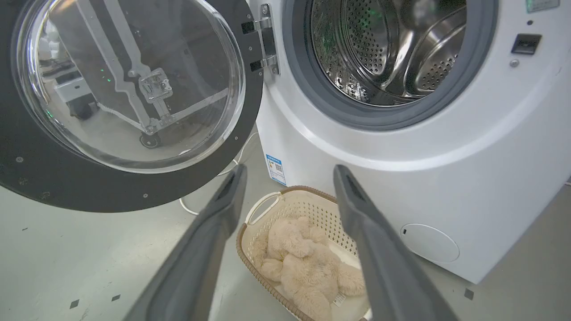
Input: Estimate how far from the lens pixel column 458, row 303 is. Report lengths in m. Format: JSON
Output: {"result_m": 0.441}
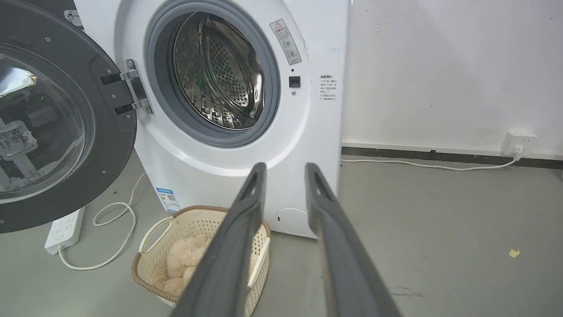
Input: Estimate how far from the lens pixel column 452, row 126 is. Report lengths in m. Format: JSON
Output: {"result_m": 0.874}
